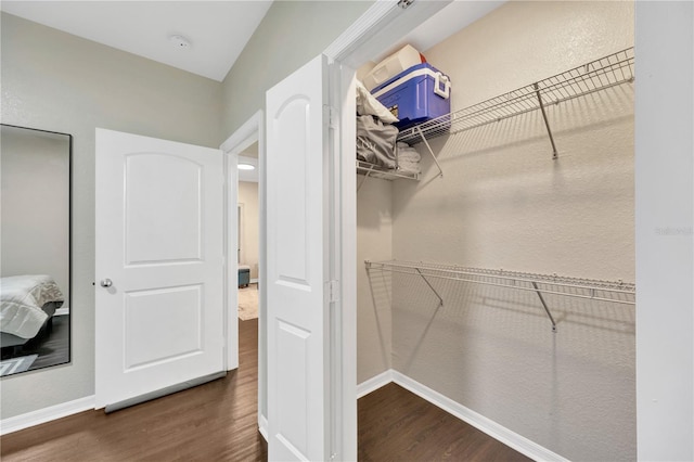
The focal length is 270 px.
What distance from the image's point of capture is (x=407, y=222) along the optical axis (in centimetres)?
220

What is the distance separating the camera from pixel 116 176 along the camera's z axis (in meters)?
2.01

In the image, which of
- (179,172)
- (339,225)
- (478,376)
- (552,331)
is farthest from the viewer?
(179,172)

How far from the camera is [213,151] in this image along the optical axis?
7.86ft

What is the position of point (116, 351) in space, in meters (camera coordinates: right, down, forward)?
(-1.68, 0.88, 2.00)

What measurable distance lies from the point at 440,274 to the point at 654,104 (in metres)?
1.69

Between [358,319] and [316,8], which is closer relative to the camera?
[316,8]

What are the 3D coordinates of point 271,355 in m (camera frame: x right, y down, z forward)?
(-0.40, 0.66, 1.45)

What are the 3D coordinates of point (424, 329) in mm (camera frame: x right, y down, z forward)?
(592, 749, 2092)

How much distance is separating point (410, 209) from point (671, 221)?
6.00 feet

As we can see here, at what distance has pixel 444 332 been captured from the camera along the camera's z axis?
1.97 meters

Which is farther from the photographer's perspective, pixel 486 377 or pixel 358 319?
pixel 358 319

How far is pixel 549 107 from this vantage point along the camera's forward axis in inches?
59.2

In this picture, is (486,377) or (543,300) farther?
(486,377)

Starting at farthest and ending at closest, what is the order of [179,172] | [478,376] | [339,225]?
[179,172]
[478,376]
[339,225]

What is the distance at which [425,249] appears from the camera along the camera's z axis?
2.08m

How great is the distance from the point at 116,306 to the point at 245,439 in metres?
1.32

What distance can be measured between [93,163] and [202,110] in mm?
932

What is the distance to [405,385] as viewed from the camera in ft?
7.22

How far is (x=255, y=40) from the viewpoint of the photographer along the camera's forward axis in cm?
194

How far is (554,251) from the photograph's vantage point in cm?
149

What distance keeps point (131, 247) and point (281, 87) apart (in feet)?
5.46

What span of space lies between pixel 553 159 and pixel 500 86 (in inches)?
22.8
